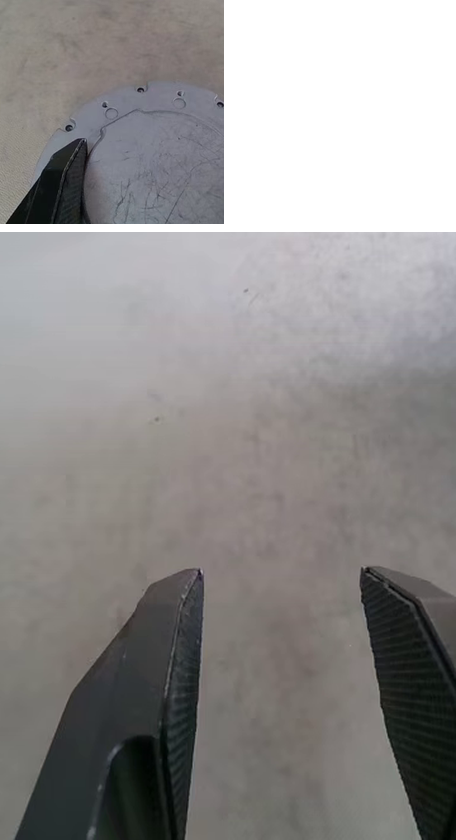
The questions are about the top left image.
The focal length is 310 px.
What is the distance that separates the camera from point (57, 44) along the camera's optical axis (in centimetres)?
17.0

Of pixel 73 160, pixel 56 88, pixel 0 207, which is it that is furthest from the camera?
pixel 56 88

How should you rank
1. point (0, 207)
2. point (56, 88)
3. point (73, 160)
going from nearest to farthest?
1. point (73, 160)
2. point (0, 207)
3. point (56, 88)

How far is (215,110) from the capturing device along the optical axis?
0.111 meters

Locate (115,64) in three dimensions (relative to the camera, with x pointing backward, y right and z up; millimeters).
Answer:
(-160, 2, 25)

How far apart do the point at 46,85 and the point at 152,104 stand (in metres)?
0.063

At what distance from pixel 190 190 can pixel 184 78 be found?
0.073 meters

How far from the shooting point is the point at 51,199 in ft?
0.243

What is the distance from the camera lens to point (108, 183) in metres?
0.097

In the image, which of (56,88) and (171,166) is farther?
(56,88)

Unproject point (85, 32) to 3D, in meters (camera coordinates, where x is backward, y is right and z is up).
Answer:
(-0.174, -0.015, 0.045)

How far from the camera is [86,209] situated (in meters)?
0.093

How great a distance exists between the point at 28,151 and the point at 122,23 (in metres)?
0.092

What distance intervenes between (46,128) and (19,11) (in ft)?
0.290

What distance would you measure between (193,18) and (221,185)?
115mm

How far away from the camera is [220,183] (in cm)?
9.4

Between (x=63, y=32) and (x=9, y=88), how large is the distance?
46 millimetres

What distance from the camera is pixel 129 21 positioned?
177mm

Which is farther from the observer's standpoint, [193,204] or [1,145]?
[1,145]

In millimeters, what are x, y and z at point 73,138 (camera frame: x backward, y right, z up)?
(-110, -14, -9)

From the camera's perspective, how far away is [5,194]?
0.399ft

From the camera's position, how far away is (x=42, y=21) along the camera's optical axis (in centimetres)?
18.0

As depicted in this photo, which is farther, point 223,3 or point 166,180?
point 223,3
